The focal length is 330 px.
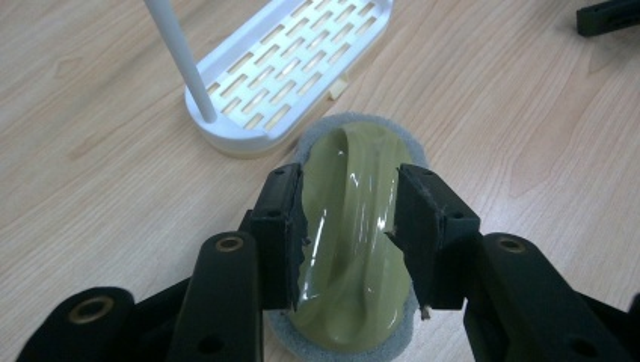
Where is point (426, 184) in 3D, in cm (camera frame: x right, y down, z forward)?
(2.9, 0.1, 9.1)

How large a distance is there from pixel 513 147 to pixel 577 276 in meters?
0.086

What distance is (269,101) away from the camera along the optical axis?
0.205 metres

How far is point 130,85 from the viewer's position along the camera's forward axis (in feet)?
0.717

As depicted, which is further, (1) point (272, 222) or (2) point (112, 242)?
(2) point (112, 242)

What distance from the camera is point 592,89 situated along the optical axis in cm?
23.7

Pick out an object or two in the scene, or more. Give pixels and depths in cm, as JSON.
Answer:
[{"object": "green scrubber", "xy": [350, 227], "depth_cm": 14.8}, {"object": "white rack", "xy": [292, 64], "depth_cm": 21.8}]

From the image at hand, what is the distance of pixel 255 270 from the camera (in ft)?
0.211

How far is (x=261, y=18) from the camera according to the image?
0.213 meters

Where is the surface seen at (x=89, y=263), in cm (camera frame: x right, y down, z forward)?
(-12.8, 4.5, 18.0)

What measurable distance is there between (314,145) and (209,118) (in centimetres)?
6.0

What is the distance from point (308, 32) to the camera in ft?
0.739

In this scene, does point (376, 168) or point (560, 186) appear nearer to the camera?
point (376, 168)

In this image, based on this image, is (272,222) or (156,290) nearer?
(272,222)

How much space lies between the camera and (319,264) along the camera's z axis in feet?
0.477

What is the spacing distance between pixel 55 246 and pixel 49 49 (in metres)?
0.141

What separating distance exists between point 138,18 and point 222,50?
3.53 inches

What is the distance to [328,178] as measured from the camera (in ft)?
0.528
